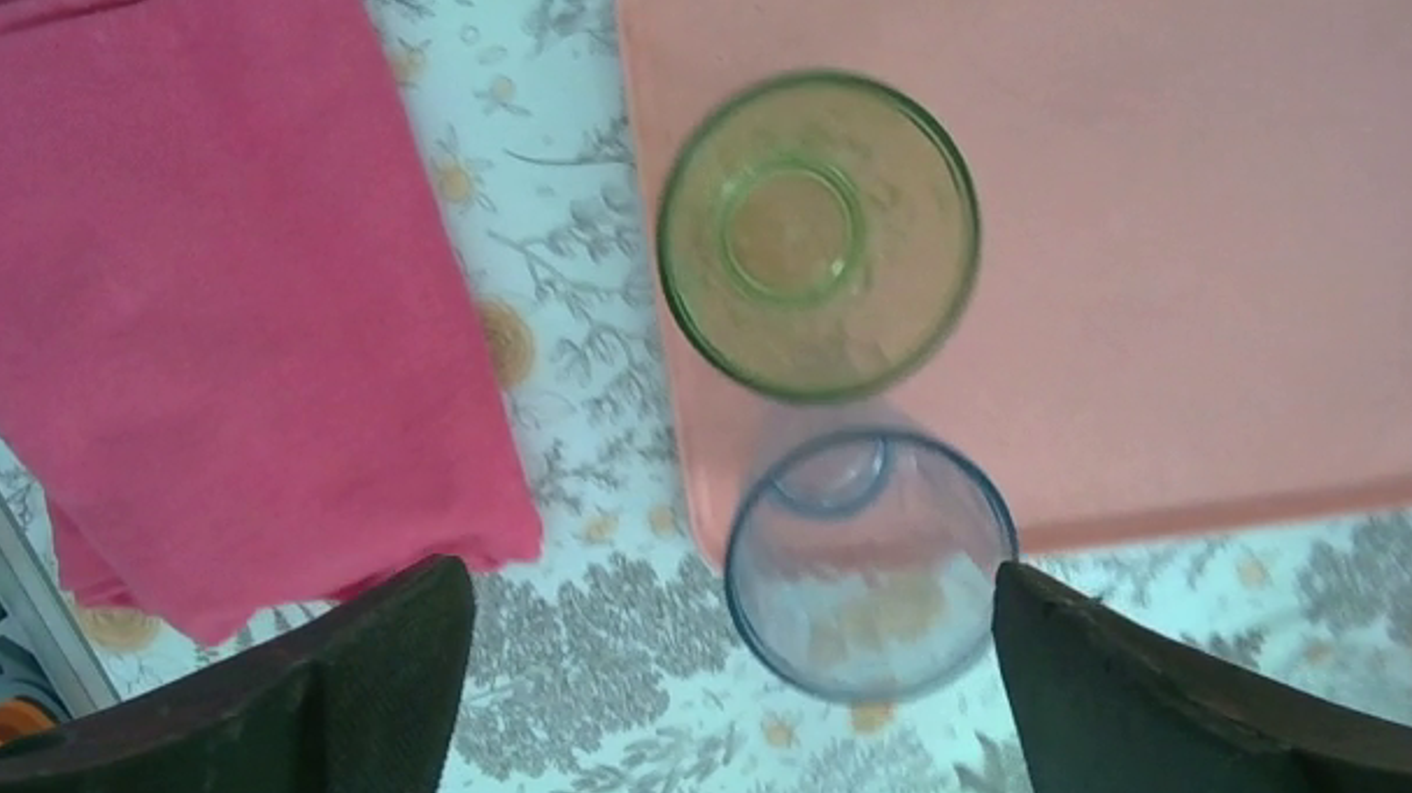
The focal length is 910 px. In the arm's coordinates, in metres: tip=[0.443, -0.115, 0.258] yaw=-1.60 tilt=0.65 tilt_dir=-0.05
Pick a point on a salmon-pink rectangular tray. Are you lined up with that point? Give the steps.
Salmon-pink rectangular tray: pixel (1203, 101)
Where the gripper would land, going straight down: (727, 384)
Error right in the image ≈ 0.189 m
Error up in the image ≈ 0.113 m
Image right, in the arm's axes = (cos(yaw), sin(yaw)) = (cos(-1.60), sin(-1.60)) = (-0.029, -1.000)
Image up, in the arm's axes = (-sin(yaw), cos(yaw)) = (1.000, -0.029)
Move = error right × image right + error up × image up = 0.189 × (-0.029, -1.000) + 0.113 × (1.000, -0.029) = (0.108, -0.192) m
Target = tip + move = (0.443, -0.115) + (0.108, -0.192) = (0.551, -0.307) m
Distance to move = √(0.108² + (-0.192)²) = 0.220 m
Lined up (within 0.02 m)? 0.220 ≥ 0.02, so no
